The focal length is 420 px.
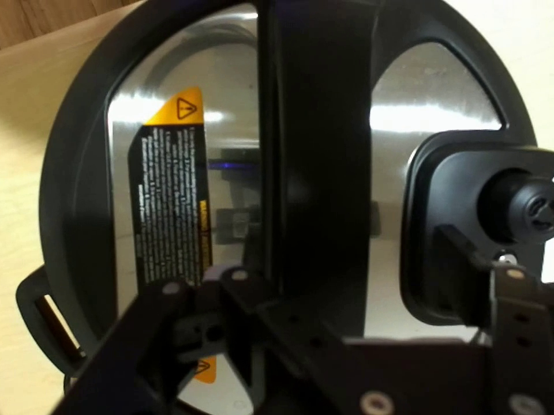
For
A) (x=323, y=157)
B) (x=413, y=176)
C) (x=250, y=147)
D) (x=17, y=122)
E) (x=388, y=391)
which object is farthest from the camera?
(x=17, y=122)

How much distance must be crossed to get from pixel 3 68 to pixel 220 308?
0.46m

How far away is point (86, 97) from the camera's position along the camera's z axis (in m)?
0.18

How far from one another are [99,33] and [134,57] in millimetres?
315

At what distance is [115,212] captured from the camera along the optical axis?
18.7 cm

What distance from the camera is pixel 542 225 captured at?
0.574 ft

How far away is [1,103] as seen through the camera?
1.480 feet

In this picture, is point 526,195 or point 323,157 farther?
point 526,195

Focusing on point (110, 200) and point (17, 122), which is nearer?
point (110, 200)

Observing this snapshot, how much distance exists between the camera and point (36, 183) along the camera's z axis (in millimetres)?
469

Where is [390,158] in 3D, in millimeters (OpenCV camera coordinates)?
(51, -22, 191)

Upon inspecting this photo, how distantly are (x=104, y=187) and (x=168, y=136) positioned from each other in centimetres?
3.7

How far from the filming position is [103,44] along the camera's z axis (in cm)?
18.4

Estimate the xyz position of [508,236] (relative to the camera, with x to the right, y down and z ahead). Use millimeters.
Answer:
(98, 12, 181)

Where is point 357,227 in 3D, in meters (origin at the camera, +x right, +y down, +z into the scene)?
(0.027, 0.007, 0.144)

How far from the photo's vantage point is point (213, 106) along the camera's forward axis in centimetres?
17.5

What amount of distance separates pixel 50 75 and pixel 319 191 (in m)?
0.42

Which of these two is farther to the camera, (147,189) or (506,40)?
(506,40)

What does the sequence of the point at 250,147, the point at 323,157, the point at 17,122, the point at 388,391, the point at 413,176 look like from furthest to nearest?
the point at 17,122 → the point at 413,176 → the point at 250,147 → the point at 323,157 → the point at 388,391

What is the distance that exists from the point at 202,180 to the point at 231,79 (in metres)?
0.04

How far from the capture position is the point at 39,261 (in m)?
0.49

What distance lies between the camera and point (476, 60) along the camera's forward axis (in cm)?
19.8
